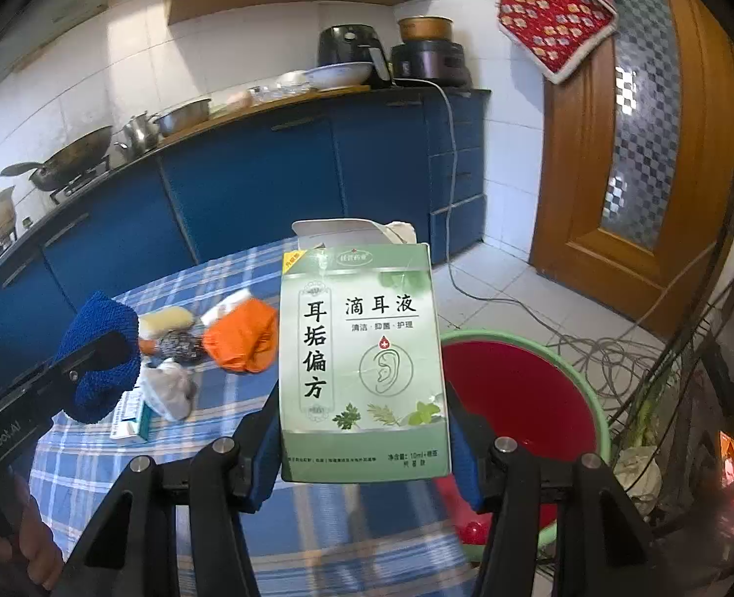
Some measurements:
Q: Pixel (305, 56) — depth? Tell me briefly.
A: From the viewpoint of this photo, pixel (305, 56) is 98.3 cm away.
Q: What's the distance to pixel (493, 214) from the camera position? Tell me briefly.
A: From the lens, pixel (493, 214) is about 135.7 cm away.
Q: How far from the camera would you say pixel (283, 508) is? Tell me briefly.
A: From the viewpoint of this photo, pixel (283, 508) is 18.3 cm away.
Q: Please determine how far apart pixel (520, 100) and pixel (493, 214) are. Tell me briefly.
A: The straight-line distance between pixel (520, 100) and pixel (493, 214) is 59.2 cm.
Q: What is the range offset of pixel (436, 183) behind pixel (198, 186)? Tell me briefly.
A: The range offset of pixel (436, 183) beyond pixel (198, 186) is 49.3 cm.
Q: Identify the one closer to the camera: pixel (520, 100) or pixel (107, 335). Tell me briefly.
A: Weighing pixel (520, 100) against pixel (107, 335) for camera distance, the nearer is pixel (107, 335).
